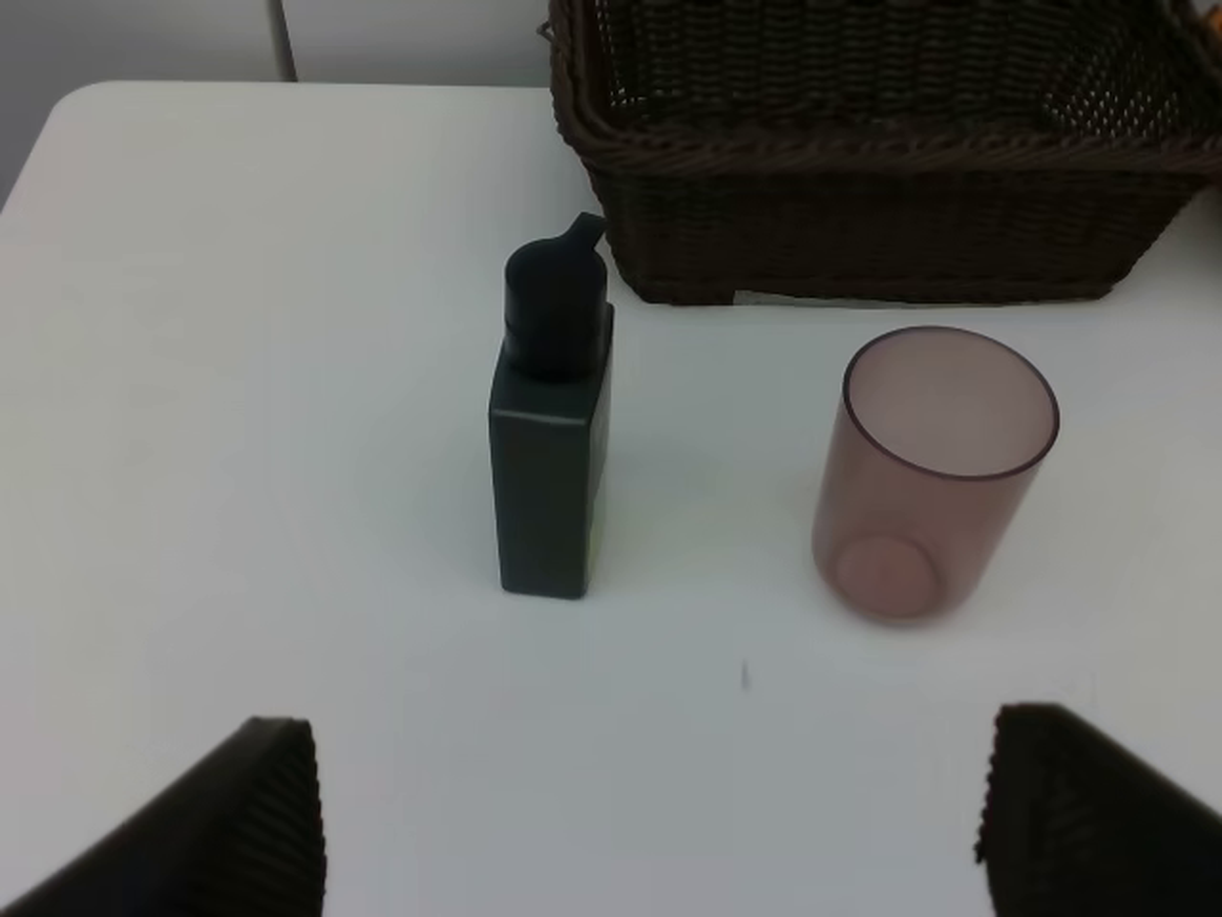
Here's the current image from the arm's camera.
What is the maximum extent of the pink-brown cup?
Maybe 10.8 centimeters.
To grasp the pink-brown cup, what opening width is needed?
It's about 6.2 centimeters across.
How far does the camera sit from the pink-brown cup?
Close to 41.1 centimeters.
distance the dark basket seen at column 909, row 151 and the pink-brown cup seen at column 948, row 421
Close to 11.9 centimeters.
